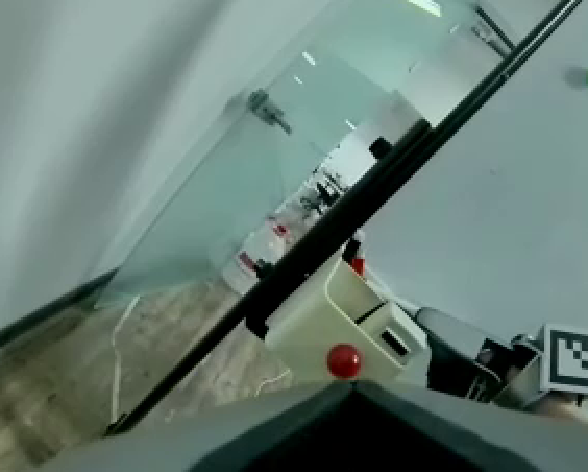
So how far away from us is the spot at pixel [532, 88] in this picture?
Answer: Close to 29.1 cm.
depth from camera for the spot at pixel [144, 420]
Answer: That's 100.3 cm.
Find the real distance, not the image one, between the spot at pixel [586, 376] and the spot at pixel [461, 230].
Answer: roughly 20.6 cm
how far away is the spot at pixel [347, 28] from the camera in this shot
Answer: Depth: 96.9 cm.
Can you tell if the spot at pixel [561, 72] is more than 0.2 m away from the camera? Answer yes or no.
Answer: Yes
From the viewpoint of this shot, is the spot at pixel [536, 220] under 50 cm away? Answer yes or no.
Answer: Yes
